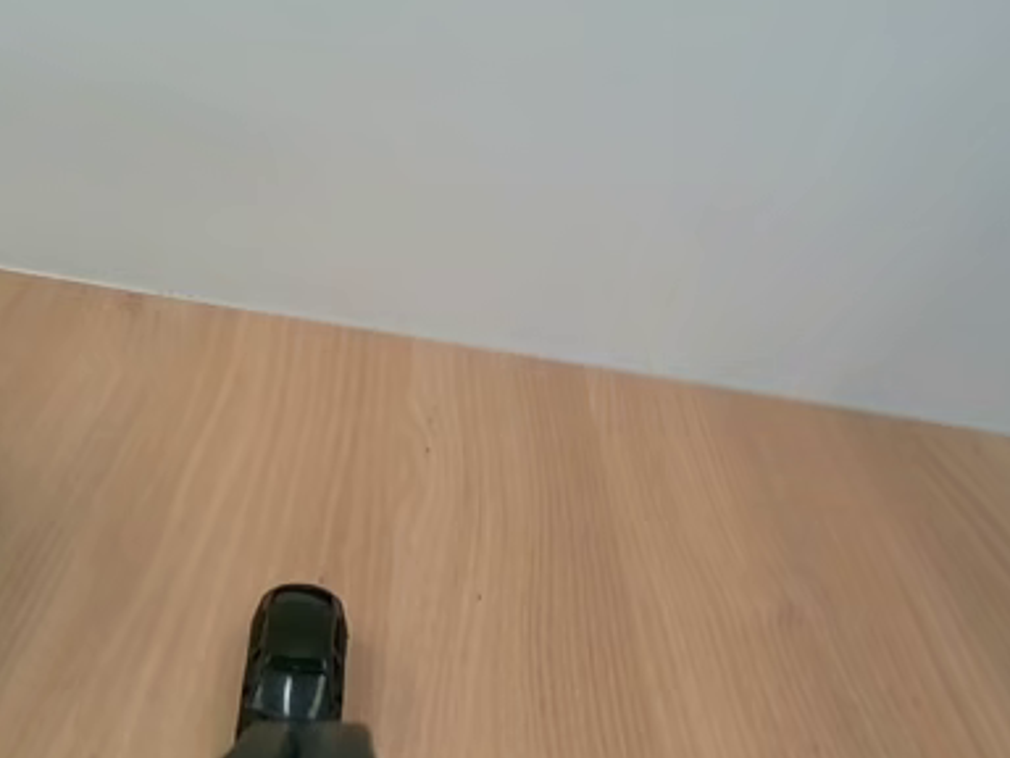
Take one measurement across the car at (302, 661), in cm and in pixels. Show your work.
Real size ≈ 2.6 cm
Edge pixels: (248, 658), (345, 665)
Size in the image = sqrt((345 - 248)^2 + (665 - 658)^2) = 97 px
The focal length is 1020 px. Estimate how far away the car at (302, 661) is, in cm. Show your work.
Depth = focal length * real size / size in the image = 1020 * 2.6 / 97 = 27.3 cm
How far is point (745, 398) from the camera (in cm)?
49.1
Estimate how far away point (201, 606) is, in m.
0.31
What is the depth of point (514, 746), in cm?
29.0
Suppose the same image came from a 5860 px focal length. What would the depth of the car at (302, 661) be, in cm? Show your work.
Depth = focal length * real size / size in the image = 5860 * 2.6 / 97 = 157.1 cm
